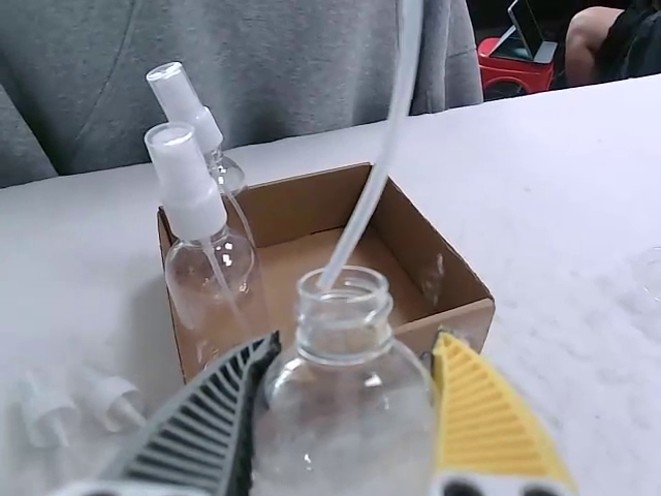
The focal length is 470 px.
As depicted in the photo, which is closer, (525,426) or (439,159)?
(525,426)

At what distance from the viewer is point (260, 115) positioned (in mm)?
501

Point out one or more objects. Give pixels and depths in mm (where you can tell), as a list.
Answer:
- uncapped clear bottle (346, 398)
- cardboard box (440, 268): 299 mm

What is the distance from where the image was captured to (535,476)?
76 millimetres

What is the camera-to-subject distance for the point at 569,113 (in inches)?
20.90

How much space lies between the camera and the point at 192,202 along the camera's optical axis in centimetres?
19.9

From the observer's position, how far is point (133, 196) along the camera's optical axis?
44.7 cm

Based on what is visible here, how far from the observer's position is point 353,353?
103 mm

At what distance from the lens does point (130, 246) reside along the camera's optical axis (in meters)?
0.387

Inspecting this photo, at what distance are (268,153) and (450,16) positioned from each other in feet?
0.817

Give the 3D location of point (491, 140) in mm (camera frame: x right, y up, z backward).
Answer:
(166, 115, -490)

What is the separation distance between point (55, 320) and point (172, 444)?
0.292 m

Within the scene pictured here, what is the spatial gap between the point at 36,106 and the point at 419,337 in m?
0.432

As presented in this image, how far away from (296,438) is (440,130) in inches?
18.38

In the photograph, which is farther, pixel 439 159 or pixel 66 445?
pixel 439 159

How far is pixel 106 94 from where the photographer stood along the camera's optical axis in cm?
44.9

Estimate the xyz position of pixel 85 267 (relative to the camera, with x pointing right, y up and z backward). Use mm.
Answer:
(-195, -14, -369)

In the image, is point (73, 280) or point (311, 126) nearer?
point (73, 280)
